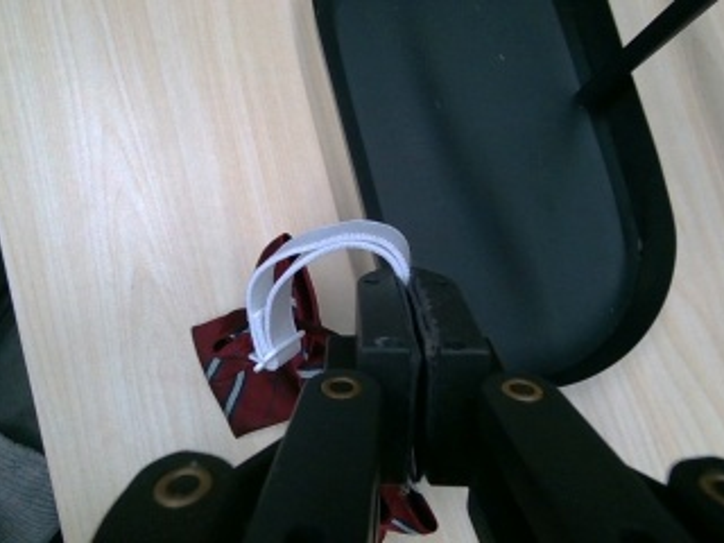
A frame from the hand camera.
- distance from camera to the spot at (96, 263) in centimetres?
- 26.5 cm.
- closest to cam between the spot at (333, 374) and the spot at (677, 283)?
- The spot at (333, 374).
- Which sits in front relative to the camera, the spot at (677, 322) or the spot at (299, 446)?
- The spot at (299, 446).
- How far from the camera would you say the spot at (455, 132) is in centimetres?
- 28.1 cm.
